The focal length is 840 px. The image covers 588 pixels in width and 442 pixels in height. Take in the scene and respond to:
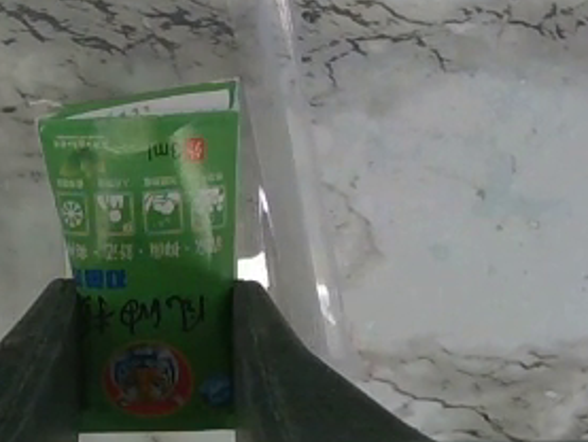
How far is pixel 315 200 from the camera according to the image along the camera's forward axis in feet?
0.591

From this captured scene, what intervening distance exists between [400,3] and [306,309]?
0.069 m

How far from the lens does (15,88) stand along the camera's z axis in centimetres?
15.6

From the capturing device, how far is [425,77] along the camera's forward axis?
177 millimetres

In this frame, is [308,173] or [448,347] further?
[448,347]

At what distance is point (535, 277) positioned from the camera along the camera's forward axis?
201mm

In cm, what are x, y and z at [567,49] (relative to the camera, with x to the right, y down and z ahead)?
(5.8, -3.6, 18.3)

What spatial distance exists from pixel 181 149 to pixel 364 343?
0.272 feet

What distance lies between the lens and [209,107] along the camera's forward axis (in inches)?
5.19

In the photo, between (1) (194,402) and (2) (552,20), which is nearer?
(1) (194,402)

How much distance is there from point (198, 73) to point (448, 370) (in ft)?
0.309

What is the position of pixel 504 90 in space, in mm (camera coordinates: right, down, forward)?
(44, -28, 182)

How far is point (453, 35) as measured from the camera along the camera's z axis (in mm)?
175

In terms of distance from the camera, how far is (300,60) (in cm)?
16.9

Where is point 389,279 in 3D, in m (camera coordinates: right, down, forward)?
(0.021, 0.013, 0.191)

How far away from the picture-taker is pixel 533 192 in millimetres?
193

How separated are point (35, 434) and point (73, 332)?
0.121 feet

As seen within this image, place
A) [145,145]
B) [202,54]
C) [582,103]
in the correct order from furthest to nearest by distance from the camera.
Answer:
1. [582,103]
2. [202,54]
3. [145,145]

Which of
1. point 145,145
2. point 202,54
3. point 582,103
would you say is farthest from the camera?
point 582,103

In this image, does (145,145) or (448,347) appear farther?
(448,347)

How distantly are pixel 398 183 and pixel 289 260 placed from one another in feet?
0.094

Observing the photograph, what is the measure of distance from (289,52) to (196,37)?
1.9 cm

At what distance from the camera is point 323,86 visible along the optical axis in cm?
17.2
